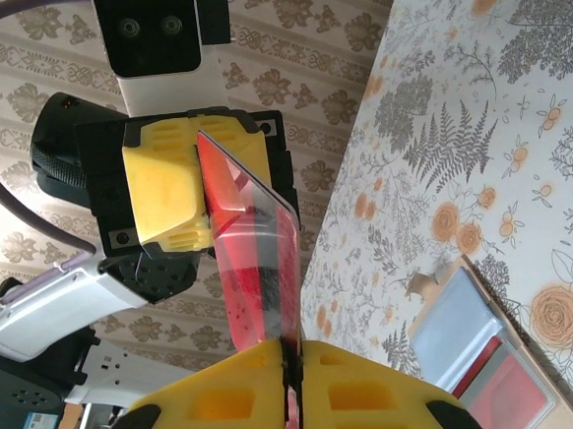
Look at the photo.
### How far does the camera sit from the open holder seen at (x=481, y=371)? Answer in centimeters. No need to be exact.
28 cm

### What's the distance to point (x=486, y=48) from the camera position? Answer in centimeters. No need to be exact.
37 cm

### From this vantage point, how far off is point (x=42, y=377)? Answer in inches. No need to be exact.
16 in

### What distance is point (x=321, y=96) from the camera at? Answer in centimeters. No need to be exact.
74 cm

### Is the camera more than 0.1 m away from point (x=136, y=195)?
Yes

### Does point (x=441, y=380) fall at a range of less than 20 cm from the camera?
No

